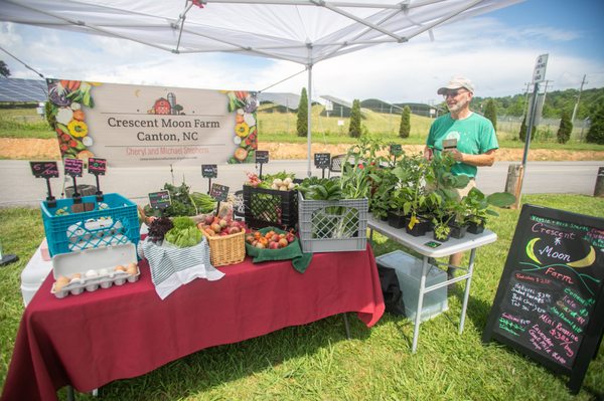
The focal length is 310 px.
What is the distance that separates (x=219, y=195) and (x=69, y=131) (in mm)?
2154

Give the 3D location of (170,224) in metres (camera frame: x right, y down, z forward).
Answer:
(-0.72, 0.13, 1.68)

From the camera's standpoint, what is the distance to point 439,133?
9.30ft

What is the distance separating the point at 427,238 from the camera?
6.76 ft

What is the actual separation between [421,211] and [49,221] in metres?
2.14

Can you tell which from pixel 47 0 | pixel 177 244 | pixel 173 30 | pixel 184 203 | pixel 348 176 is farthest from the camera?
pixel 173 30

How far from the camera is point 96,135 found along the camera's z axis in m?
3.22

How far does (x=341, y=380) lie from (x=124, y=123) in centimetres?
319

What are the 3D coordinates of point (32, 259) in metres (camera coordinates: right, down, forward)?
(-1.51, 0.33, 1.73)

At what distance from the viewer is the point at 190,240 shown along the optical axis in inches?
61.9

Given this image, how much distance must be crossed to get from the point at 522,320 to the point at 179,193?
2.63m

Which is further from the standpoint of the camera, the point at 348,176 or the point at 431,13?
the point at 431,13

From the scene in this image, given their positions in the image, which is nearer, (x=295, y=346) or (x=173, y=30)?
(x=295, y=346)

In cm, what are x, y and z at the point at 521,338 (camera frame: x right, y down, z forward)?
(155, 97, 218)

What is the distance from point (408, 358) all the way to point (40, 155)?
596 inches

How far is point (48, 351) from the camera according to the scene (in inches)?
51.5

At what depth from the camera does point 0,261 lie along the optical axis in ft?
10.9

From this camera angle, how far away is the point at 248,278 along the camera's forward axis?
1672mm

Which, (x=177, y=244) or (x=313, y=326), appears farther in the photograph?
(x=313, y=326)

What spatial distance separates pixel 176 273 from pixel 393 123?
26069 millimetres

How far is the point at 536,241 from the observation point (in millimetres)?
2111

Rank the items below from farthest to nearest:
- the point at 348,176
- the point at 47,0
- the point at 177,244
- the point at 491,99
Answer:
the point at 491,99
the point at 47,0
the point at 348,176
the point at 177,244

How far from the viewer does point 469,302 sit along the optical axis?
2.93 meters
